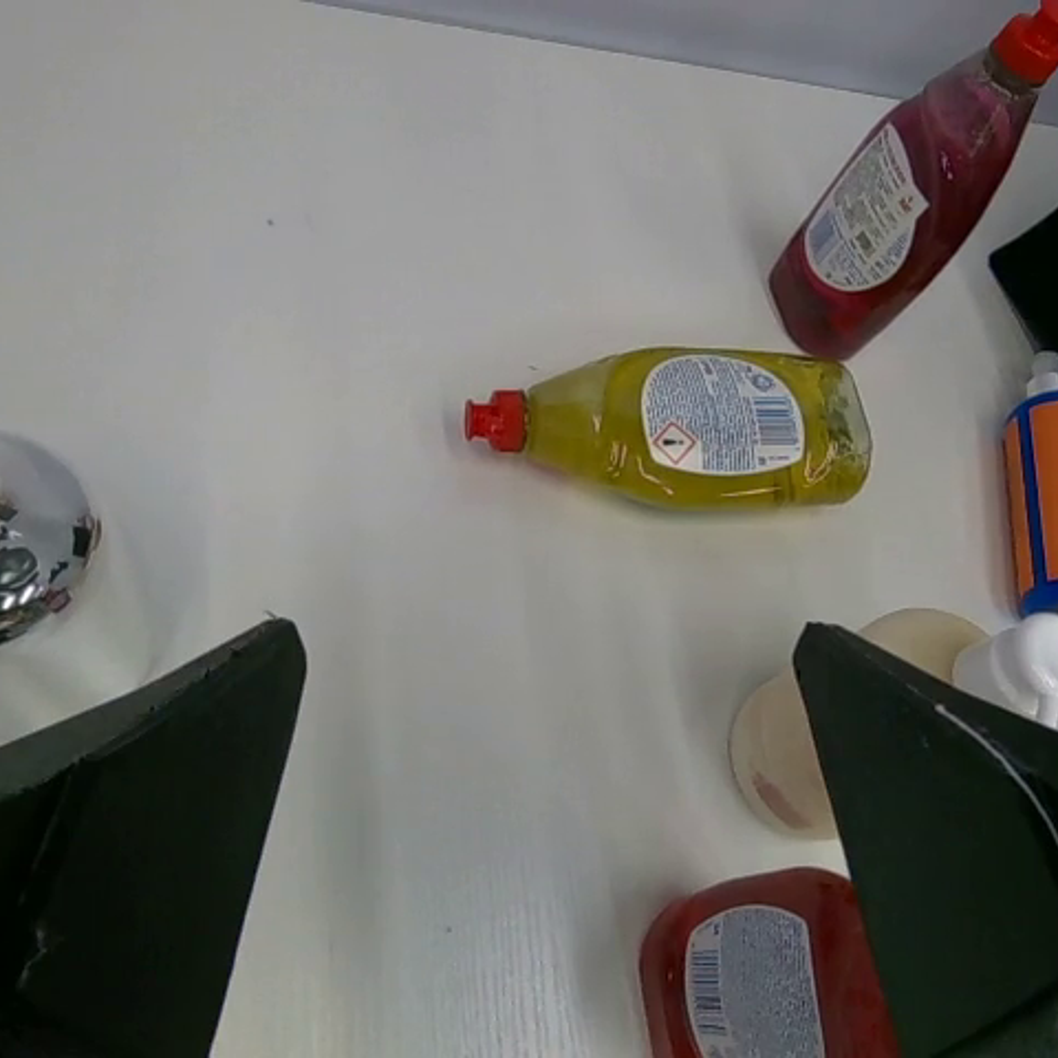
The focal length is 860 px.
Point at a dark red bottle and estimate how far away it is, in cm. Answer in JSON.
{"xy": [911, 192], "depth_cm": 43.2}
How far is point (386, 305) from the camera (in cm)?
46.0
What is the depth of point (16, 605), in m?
0.241
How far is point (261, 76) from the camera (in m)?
0.507
